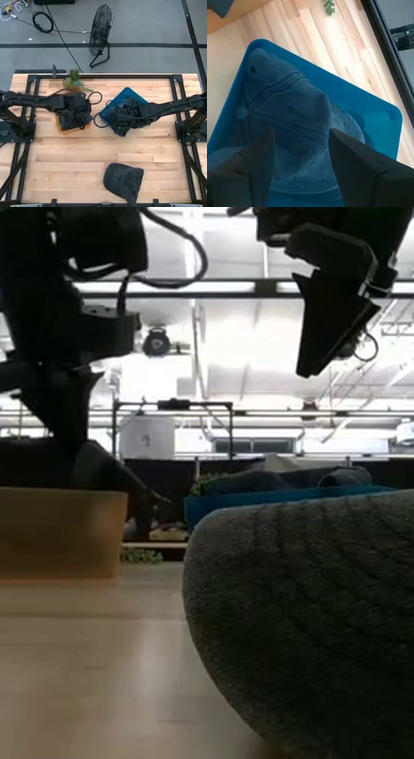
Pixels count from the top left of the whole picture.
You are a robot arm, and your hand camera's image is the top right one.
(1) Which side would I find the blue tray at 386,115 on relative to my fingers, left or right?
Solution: My answer: right.
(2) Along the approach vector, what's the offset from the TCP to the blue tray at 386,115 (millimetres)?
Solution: Roughly 178 millimetres.
